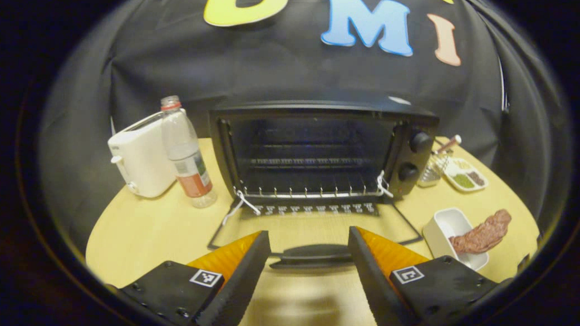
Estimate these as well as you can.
Input: Identify whichever of point (401, 84) and the door handle seen at (312, 253) lies farther from the camera.
Output: Point (401, 84).
Input: From this vantage point, how far off is point (321, 113)? Roughly is fine.
Output: 21 centimetres.
Input: What is the distance between the camera and point (196, 119)? Roughly is fine.
Output: 57 centimetres.
Input: What's the camera's distance to point (455, 149)? Roughly is fine.
Output: 45 centimetres.
Input: Estimate the camera's range to point (366, 57). Roughly is fine.
Output: 44 centimetres.
Input: what is distance of point (178, 165) to the camera
Roughly is fine.
Output: 26 centimetres.
Input: What's the distance from my viewpoint to point (306, 190)? Roughly is fine.
Output: 29 centimetres.
Input: Point (366, 57) and the door handle seen at (312, 253): distance? Roughly is fine.
Output: 61 centimetres.
